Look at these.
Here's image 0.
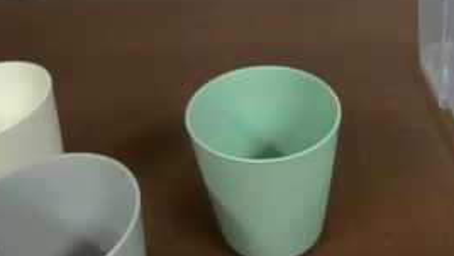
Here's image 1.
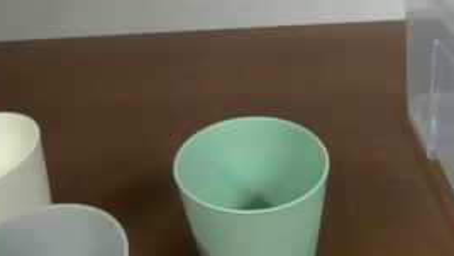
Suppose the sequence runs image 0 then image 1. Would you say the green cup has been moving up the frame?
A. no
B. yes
A.
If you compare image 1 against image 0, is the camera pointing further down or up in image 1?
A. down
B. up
B.
